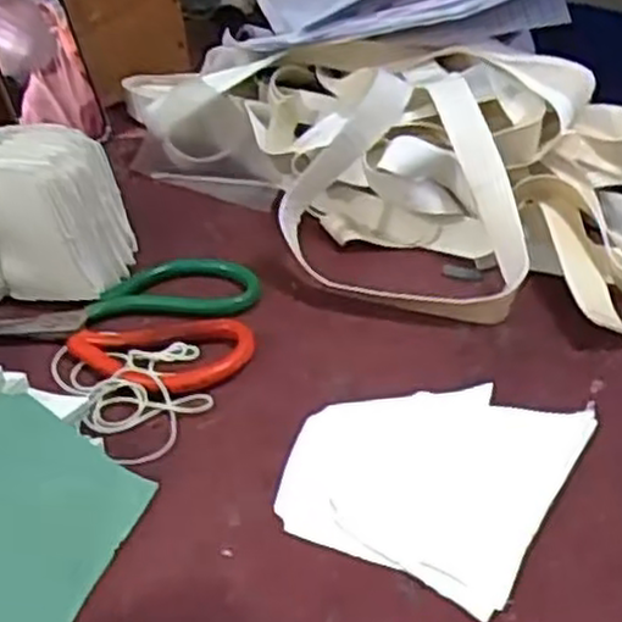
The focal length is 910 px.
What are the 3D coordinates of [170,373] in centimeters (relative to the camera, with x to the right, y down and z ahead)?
(-7.5, 3.3, 48.1)

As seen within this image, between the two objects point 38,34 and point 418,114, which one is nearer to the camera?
point 418,114

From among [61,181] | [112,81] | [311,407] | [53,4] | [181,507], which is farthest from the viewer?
[112,81]

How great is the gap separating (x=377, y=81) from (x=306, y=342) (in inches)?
6.29

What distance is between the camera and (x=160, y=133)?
0.669 meters

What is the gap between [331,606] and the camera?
365 millimetres

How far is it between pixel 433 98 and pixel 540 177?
8.4 cm

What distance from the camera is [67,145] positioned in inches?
20.61

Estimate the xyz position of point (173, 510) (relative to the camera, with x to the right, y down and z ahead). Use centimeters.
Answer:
(-6.2, 9.1, 41.2)

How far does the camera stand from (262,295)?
0.536 meters

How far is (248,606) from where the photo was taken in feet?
1.215

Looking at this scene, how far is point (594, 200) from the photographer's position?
0.533 meters

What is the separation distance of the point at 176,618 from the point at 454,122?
13.12 inches

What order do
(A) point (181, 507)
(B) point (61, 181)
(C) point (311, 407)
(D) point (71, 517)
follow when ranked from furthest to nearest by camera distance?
1. (B) point (61, 181)
2. (C) point (311, 407)
3. (A) point (181, 507)
4. (D) point (71, 517)

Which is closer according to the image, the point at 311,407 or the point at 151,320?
the point at 311,407

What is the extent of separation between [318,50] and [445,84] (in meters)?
0.111

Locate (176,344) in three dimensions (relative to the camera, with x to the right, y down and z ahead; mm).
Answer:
(-74, 19, 500)

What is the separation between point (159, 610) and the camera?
37.3cm

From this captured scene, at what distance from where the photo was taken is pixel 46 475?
0.377 metres

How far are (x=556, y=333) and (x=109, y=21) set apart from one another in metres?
0.469

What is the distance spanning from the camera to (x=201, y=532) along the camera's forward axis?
0.403 m

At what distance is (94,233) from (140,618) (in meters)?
0.250

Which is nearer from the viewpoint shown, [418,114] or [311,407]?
[311,407]
